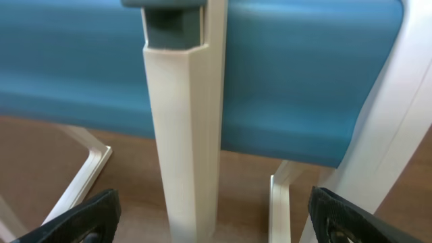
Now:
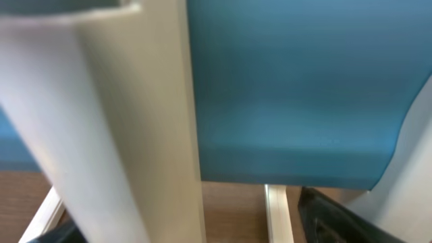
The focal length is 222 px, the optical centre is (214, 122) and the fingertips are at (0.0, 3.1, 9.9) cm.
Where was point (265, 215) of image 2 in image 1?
[268, 206]
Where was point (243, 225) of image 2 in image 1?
[248, 213]
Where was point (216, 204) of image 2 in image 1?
[226, 192]
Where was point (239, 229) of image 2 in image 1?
[243, 216]
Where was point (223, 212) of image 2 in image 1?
[231, 200]
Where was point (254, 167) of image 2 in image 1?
[257, 142]
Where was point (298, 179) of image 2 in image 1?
[288, 155]
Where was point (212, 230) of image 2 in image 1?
[220, 214]
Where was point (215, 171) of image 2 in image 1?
[232, 142]
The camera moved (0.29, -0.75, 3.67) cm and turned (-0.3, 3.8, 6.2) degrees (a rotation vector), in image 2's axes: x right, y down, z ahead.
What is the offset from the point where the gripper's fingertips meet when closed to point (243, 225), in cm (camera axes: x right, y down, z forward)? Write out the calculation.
Same point in image 1: (248, 213)
Lens distortion: small
Corrected for the turn = (248, 213) rotated by (0.3, -3.8, -6.2) degrees = (242, 207)
Shift in y = 207 - 225 = -18 px
Pixels from centre = 207 - 122 = 85 px
Depth = (focal length * move down - pixels from centre * move ahead) / shift = (222 * (-0.75) - 85 * 3.67) / (-18) = (-166.5 - 311.95) / (-18) = -478.45 / (-18) = 26.6 cm
Right of the camera = (x - centre x) * depth / focal length = (243 - 214) * 26.6 / 222 = 3.5 cm
Down from the camera = (y - centre y) * depth / focal length = (225 - 122) * 26.6 / 222 = 12.3 cm
Offset = (right, down, depth) - fingertips = (3.5, 12.3, 26.6) - (0.0, 3.1, 9.9) = (3.5, 9.2, 16.7) cm
If I closed now, would that point be between the fingertips? no
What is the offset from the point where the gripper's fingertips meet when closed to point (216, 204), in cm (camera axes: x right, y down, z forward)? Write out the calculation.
Same point in image 1: (226, 192)
Lens distortion: small
Corrected for the turn = (226, 192) rotated by (0.3, -3.8, -6.2) degrees = (219, 190)
Shift in y = 190 - 204 = -14 px
Pixels from centre = 190 - 122 = 68 px
Depth = (focal length * move down - pixels from centre * move ahead) / shift = (222 * (-0.75) - 68 * 3.67) / (-14) = (-166.5 - 249.56) / (-14) = -416.06 / (-14) = 29.7 cm
Right of the camera = (x - centre x) * depth / focal length = (216 - 214) * 29.7 / 222 = 0.3 cm
Down from the camera = (y - centre y) * depth / focal length = (204 - 122) * 29.7 / 222 = 11.0 cm
Offset = (right, down, depth) - fingertips = (0.3, 11.0, 29.7) - (0.0, 3.1, 9.9) = (0.3, 7.9, 19.8) cm
If I closed now, would that point be between the fingertips? no
